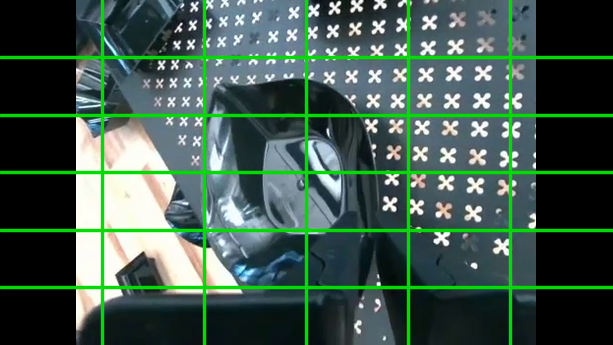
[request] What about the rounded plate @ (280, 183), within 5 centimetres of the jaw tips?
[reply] no
